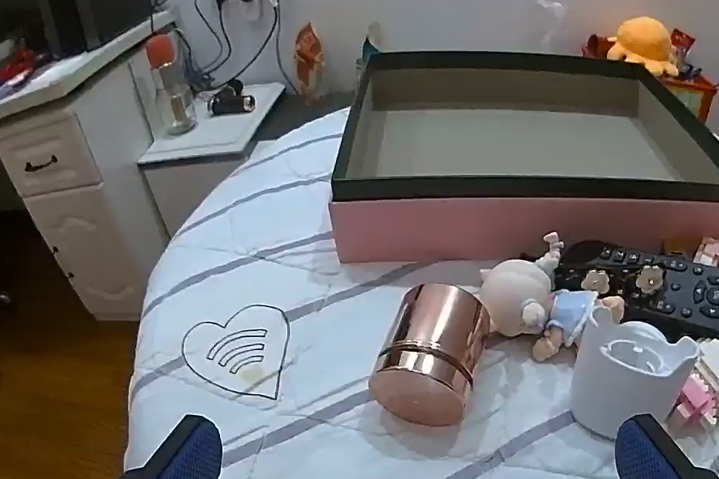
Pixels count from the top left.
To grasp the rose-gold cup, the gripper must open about 1.6in.
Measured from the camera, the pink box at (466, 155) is 15.0in away.
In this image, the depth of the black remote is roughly 9.2in.
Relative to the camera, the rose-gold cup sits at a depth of 7.8in.
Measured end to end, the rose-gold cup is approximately 2.6in.
